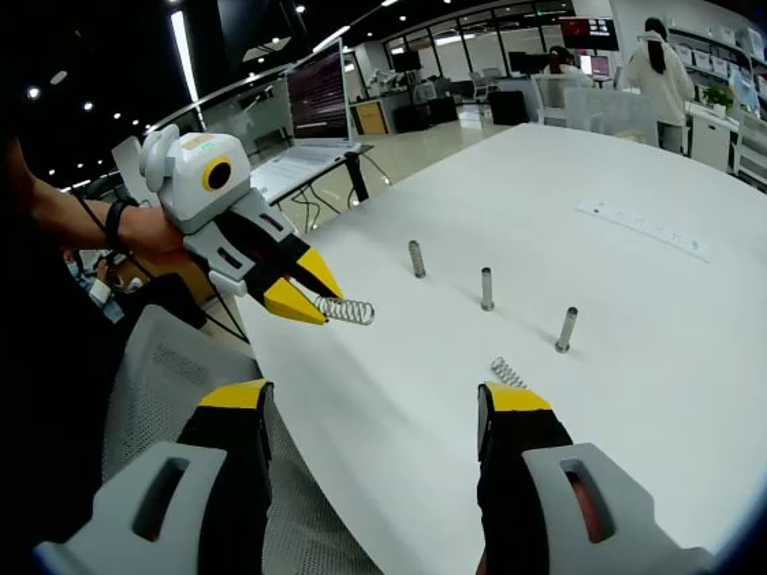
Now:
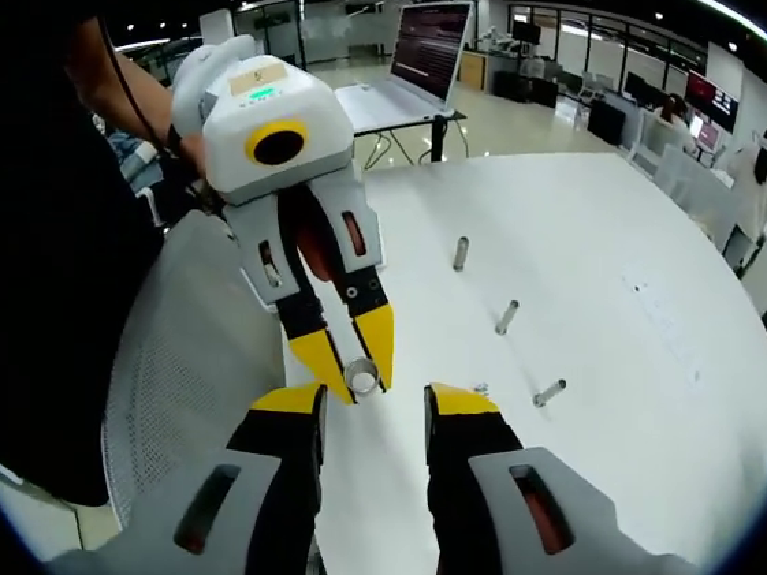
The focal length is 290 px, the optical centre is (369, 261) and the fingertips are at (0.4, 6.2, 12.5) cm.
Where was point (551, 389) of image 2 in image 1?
[566, 326]
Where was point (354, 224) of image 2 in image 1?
[270, 218]
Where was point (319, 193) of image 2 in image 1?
[241, 210]
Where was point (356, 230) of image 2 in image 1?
[272, 220]
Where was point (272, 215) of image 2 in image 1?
[218, 232]
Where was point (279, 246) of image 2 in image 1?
[231, 247]
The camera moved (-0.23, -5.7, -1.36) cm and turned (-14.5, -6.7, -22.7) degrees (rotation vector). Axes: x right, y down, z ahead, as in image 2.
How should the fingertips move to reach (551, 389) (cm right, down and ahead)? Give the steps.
In image 1: (566, 326)
Lens distortion: too large to triangulate
Estimated depth ≈ 23.6 cm
Right of the camera ≈ 18.9 cm
Down from the camera ≈ 13.4 cm
From the fingertips = (right, down, depth) − fingertips = (18.9, 13.4, 23.6) − (0.4, 6.2, 12.5) = (18.5, 7.2, 11.1) cm
Is that point where the fingertips would close? no
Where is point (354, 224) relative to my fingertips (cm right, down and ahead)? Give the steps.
In image 1: (270, 218)
Lens distortion: small
Without the rotation = (270, 218) rotated by (14.5, 6.7, 22.7) degrees = (339, 111)
Parallax in y = 111 − 224 = -113 px
Pixels from centre = 111 − 261 = -150 px
Depth = (focal length × move down − pixels from centre × move ahead) / parallax = (290 × (-5.7) − (-150) × (-1.36)) / (-113) = (-1653 − 204) / (-113) = -1857 / (-113) = 16.4 cm
Right of the camera = (x − centre x) × depth / focal length = (354 − 369) × 16.4 / 290 = -0.8 cm
Down from the camera = (y − centre y) × depth / focal length = (224 − 261) × 16.4 / 290 = -2.1 cm
From the fingertips = (right, down, depth) − fingertips = (-0.8, -2.1, 16.4) − (0.4, 6.2, 12.5) = (-1.2, -8.3, 3.9) cm
Is that point where the fingertips would close? no
